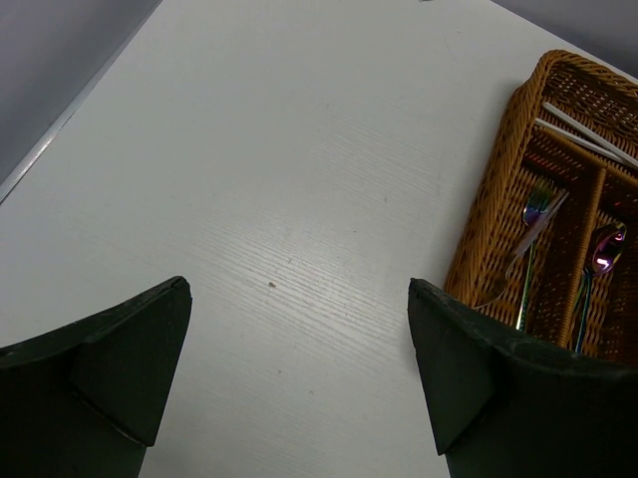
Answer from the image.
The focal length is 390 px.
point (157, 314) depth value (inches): 4.6
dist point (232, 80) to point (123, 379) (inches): 15.5
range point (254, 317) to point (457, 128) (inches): 12.6
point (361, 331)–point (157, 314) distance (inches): 11.1
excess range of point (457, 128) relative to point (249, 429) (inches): 5.1
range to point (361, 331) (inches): 14.8
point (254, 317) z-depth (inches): 14.3
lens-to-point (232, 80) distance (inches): 16.8
